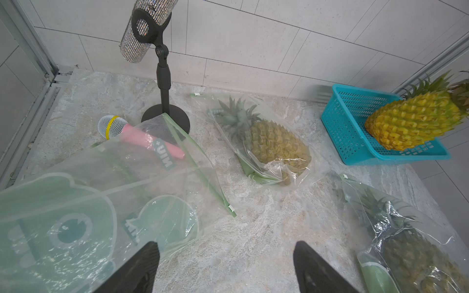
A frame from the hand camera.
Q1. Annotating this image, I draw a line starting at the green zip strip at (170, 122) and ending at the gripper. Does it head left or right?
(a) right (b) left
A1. (a)

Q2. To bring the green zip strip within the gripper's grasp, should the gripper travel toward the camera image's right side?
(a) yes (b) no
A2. (b)

